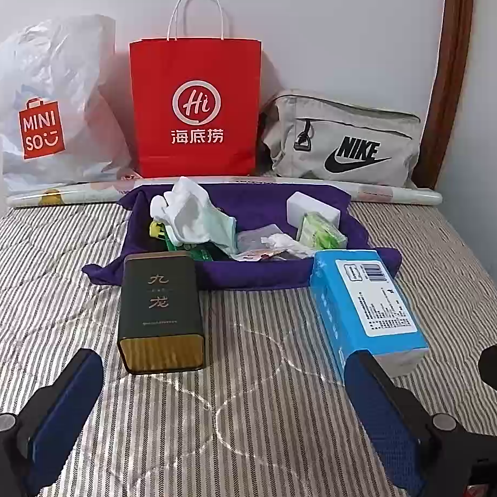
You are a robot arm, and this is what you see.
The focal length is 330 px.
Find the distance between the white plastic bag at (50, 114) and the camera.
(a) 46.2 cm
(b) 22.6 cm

a

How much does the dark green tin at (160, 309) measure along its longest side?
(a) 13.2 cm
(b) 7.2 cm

a

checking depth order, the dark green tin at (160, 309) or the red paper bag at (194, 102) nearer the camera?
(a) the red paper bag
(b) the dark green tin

b

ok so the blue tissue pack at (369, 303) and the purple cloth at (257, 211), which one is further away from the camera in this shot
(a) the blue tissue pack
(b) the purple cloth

b

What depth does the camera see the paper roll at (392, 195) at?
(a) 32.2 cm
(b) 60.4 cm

b

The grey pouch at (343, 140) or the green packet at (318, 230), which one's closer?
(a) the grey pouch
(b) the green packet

b

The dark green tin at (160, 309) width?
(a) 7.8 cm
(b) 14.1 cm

a

